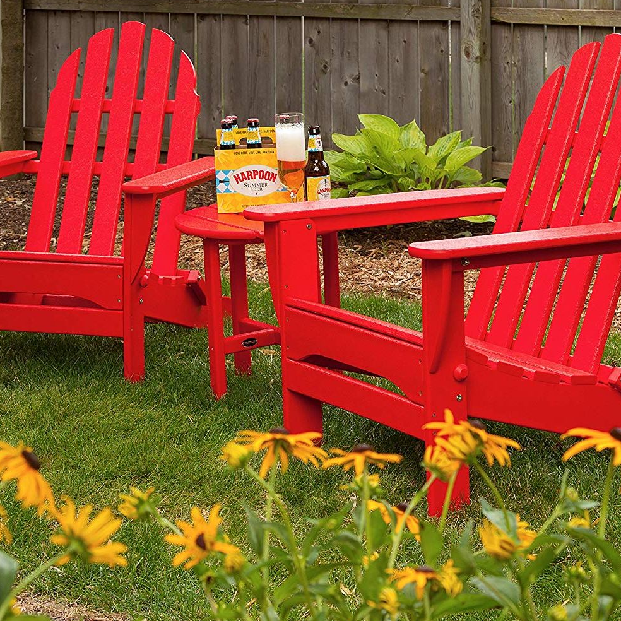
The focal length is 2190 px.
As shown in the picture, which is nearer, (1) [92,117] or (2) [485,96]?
(1) [92,117]

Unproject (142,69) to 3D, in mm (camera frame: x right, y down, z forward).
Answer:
(-1232, -1770, 16149)

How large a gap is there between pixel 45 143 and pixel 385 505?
703 cm

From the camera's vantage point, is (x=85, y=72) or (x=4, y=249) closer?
(x=85, y=72)

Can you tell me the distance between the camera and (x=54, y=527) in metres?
5.47

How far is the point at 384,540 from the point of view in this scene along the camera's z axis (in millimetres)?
2141

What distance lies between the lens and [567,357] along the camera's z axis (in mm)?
6184

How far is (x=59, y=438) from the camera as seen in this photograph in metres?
6.58

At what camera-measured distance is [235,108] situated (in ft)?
49.2

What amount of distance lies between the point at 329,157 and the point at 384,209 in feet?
19.4

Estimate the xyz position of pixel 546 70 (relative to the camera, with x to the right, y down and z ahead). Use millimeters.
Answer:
(1369, -1391, 12719)

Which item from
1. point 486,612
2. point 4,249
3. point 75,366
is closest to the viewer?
point 486,612

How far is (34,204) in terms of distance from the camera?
8824 mm

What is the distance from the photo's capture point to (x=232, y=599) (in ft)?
15.1

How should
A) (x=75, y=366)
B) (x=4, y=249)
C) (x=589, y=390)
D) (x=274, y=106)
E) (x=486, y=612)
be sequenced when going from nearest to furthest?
(x=486, y=612), (x=589, y=390), (x=75, y=366), (x=4, y=249), (x=274, y=106)

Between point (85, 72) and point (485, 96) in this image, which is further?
point (485, 96)

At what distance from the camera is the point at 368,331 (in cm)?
584

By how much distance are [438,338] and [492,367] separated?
0.62 ft

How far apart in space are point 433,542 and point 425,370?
3501mm

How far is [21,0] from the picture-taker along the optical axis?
627 inches

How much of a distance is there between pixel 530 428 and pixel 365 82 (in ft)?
25.8

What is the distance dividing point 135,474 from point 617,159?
1665 millimetres

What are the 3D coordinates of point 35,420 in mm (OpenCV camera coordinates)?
(-869, 348, 6935)
